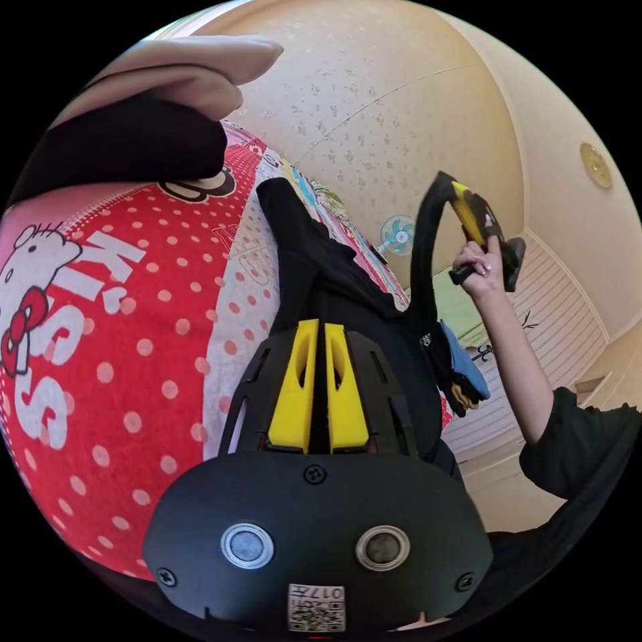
Prompt: What's the straight distance from the point at (201,303) over to the point at (234,236)? (in cm) Leave out the unit.
Response: 10.6

Prompt: Is the point at (223,380) farther from the camera than the point at (449,233)?
Response: nope

Prompt: depth from camera for the point at (249,251)
(in cm) Leave out the unit.
Response: 17.8

Prompt: How far is it from the point at (269,246) over to the point at (449,233)? (in cm) Leave out the unit.
Response: 234.5

Prompt: Quick one: the point at (269,246) or the point at (255,262), which is farther out from the camera?
Response: point at (269,246)

